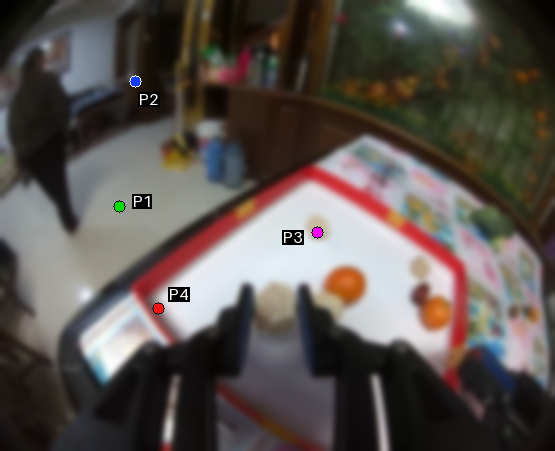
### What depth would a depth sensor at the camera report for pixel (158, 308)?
about 5.5 in

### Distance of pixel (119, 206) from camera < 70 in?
yes

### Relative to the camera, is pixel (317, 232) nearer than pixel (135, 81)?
yes

